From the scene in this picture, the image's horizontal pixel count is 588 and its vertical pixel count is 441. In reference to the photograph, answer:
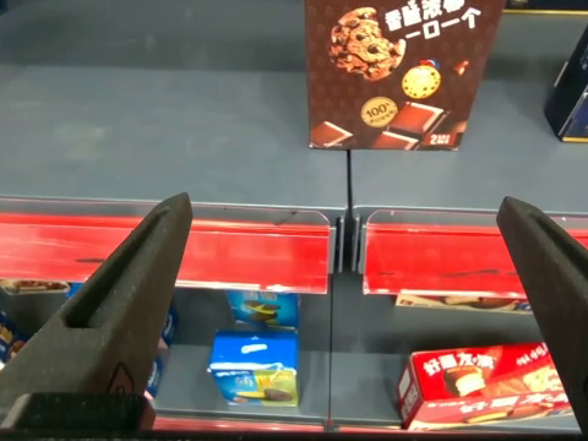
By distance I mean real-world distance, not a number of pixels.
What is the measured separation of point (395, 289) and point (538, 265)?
0.13m

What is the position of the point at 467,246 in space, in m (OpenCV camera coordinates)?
(0.095, 0.014, 0.213)

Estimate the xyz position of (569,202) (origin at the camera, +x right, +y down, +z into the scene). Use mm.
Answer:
(154, -10, 213)

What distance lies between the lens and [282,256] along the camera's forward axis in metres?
0.23

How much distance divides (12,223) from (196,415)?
1.394 feet

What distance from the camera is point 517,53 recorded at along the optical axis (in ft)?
1.01

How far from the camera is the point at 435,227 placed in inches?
8.39

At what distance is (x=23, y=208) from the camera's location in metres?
0.24

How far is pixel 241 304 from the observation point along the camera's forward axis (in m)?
0.57

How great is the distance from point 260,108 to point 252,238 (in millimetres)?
103

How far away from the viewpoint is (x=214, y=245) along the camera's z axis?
0.23 metres

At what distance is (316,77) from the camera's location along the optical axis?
215mm

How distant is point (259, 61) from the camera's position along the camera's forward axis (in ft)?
1.04

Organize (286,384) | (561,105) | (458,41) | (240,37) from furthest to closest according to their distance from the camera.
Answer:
(286,384) → (240,37) → (561,105) → (458,41)

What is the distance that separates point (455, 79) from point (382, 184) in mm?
69

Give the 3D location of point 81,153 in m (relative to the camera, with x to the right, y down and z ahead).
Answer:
(-0.133, -0.042, 0.259)

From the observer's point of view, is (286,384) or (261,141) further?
(286,384)

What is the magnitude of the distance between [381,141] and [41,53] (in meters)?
0.29

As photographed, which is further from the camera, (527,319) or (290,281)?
(527,319)

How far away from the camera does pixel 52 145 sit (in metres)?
0.27

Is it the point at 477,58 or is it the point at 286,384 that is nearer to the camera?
the point at 477,58

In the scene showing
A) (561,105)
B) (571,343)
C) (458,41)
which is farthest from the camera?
(561,105)

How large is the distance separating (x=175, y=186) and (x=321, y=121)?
9.3 centimetres
